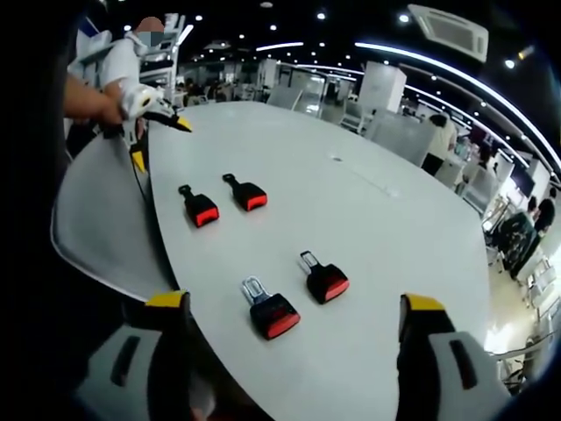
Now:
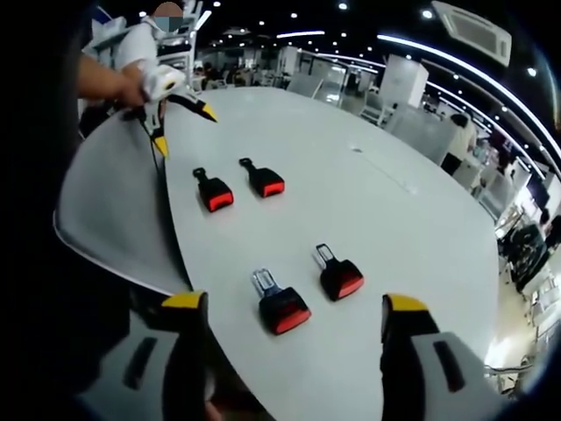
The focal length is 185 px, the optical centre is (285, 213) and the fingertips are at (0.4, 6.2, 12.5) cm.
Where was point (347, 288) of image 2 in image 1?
[333, 291]
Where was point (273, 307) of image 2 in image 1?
[262, 313]
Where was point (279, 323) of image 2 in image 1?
[269, 328]
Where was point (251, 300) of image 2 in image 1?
[241, 308]
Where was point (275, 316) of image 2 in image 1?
[266, 321]
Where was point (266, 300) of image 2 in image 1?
[256, 307]
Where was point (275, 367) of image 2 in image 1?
[270, 370]
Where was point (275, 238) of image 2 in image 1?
[261, 248]
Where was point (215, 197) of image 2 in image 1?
[201, 213]
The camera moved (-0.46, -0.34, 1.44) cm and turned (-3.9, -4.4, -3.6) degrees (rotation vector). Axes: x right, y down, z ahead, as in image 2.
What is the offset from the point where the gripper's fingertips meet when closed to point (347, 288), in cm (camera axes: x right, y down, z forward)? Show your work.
Same point in image 1: (333, 291)
Lens distortion: small
Corrected for the turn = (333, 291) rotated by (3.9, 4.4, 3.6) degrees = (342, 281)
Shift in y = 281 - 288 = -7 px, too small to triangulate
Depth by eye ≈ 21.9 cm
Right of the camera ≈ 8.1 cm
Down from the camera ≈ 9.9 cm
Offset = (right, down, depth) - fingertips = (8.1, 9.9, 21.9) - (0.4, 6.2, 12.5) = (7.7, 3.7, 9.4) cm
Between the fingers? no
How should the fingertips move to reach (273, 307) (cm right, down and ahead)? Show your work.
Same point in image 1: (262, 313)
Lens distortion: too large to triangulate
Depth by eye ≈ 19.1 cm
Right of the camera ≈ -1.4 cm
Down from the camera ≈ 10.7 cm
Offset = (right, down, depth) - fingertips = (-1.4, 10.7, 19.1) - (0.4, 6.2, 12.5) = (-1.8, 4.5, 6.6) cm
Between the fingers? no
